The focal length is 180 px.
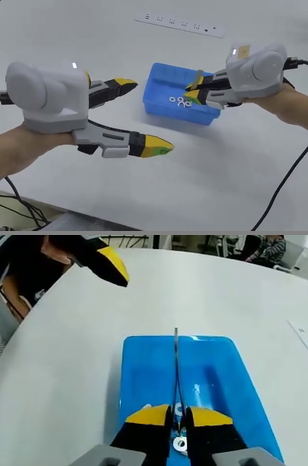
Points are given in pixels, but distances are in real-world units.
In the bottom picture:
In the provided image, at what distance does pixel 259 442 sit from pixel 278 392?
112 mm

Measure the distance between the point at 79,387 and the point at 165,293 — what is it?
262 millimetres

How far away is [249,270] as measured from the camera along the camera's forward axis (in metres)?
0.556

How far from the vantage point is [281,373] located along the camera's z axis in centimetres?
21.8

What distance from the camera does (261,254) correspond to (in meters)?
1.503

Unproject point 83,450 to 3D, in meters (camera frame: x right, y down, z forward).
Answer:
(-0.074, 0.102, 0.146)

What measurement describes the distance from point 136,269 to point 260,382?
0.413 m

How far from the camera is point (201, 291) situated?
379mm

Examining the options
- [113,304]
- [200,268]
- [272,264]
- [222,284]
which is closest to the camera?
[113,304]

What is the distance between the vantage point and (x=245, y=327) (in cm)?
29.5

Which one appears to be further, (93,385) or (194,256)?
(194,256)

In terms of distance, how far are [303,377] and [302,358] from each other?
0.053 meters

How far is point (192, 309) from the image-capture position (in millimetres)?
323

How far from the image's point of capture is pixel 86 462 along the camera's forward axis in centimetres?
5.5

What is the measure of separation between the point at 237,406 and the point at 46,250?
0.297 metres

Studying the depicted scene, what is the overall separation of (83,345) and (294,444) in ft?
1.029

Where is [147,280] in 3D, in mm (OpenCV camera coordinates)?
(-20, -166, 399)

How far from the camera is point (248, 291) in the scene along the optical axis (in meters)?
0.411

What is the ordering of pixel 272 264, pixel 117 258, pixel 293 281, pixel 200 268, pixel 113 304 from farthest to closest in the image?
pixel 272 264, pixel 293 281, pixel 200 268, pixel 113 304, pixel 117 258

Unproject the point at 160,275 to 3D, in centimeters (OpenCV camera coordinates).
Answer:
(1.5, -19.7, 42.9)

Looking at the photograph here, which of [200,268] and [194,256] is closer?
[200,268]

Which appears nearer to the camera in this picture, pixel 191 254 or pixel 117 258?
pixel 117 258

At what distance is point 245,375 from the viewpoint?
0.514ft
